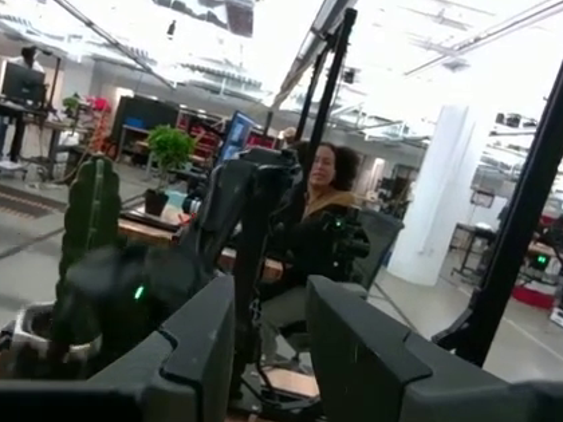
Using depth, how far is the spot at (197,102) from the table at (144,232), in centimeters?
399

Using depth, how far is the spot at (433,260) from the spot at (113,89), in centimeters?
446

Using depth, how far is the spot at (251,260) from the spot at (11,148), in centimeters?
586

Using depth, how far is the spot at (166,16) from the spot at (132,59), in centimeters?
65

Answer this for the image: the spot at (132,59) closer to the camera than the table at (144,232)?
no

Range to the spot at (251,260), in centimeters?
48

What's the camera depth reading for the spot at (433,260), in centimeters?
545

